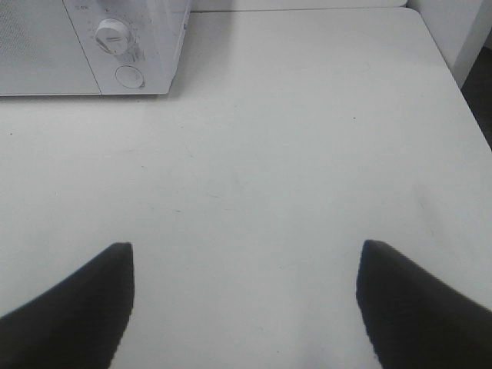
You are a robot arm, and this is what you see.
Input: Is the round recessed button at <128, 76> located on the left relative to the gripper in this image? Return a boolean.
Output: true
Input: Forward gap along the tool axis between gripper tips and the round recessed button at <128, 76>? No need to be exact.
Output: around 0.41 metres
